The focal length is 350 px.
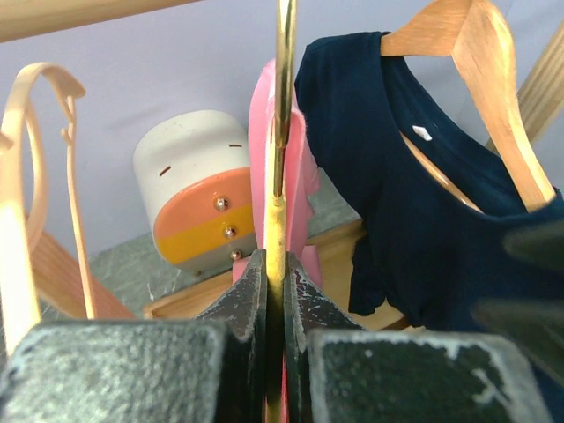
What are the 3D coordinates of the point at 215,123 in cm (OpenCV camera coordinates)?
(-11.0, -15.1, 57.8)

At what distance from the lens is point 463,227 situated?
0.32 m

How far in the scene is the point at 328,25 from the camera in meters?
0.58

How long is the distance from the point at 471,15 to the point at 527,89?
0.20 m

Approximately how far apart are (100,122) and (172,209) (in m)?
0.19

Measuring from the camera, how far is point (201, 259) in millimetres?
614

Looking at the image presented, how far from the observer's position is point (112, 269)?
69.6cm

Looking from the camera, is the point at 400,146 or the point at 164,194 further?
the point at 164,194

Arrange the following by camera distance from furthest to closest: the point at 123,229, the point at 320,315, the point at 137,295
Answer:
the point at 123,229, the point at 137,295, the point at 320,315

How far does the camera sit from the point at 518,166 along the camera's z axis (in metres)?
0.25

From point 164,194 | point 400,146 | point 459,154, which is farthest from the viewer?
point 164,194

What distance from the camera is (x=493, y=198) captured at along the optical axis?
0.950 feet

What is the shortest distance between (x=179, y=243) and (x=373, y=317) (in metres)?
0.36

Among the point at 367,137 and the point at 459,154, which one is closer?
the point at 459,154

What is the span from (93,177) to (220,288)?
29.6cm

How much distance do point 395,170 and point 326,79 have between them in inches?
5.93

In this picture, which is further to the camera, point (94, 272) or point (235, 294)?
point (94, 272)

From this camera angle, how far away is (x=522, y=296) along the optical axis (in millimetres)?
306

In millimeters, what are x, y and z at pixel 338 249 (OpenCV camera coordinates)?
(115, 72, 691)

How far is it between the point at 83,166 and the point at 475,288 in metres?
0.59

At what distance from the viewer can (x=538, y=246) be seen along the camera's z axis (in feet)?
0.73

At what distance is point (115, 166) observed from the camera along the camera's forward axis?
1.960ft

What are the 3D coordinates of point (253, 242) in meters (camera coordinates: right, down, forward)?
(-0.052, 0.054, 0.648)
